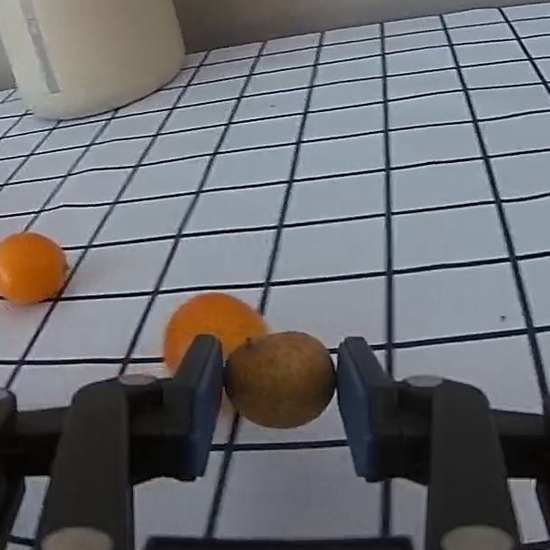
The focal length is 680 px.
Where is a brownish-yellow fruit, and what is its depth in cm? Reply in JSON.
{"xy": [279, 380], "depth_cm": 13.0}
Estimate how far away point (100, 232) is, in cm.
32.4
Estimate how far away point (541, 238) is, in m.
0.248
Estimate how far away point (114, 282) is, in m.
0.285
